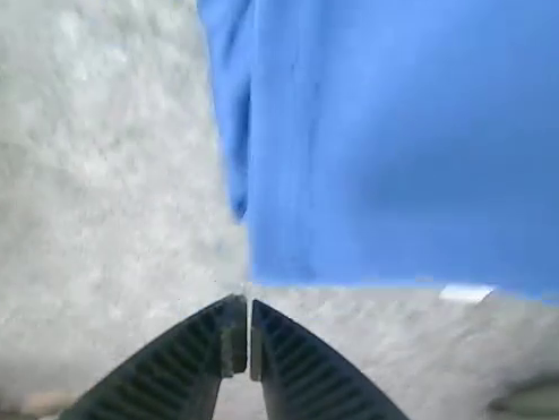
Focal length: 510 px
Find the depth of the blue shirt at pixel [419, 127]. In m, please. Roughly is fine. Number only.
0.17
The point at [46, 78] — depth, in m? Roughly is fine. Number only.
0.17
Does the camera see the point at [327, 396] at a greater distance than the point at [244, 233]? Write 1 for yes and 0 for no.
0
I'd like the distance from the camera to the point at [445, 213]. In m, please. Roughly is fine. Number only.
0.18
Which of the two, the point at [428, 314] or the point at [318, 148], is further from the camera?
point at [428, 314]
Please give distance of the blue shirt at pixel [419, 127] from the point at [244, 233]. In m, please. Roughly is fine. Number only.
0.07
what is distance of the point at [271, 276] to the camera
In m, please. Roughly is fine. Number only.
0.20
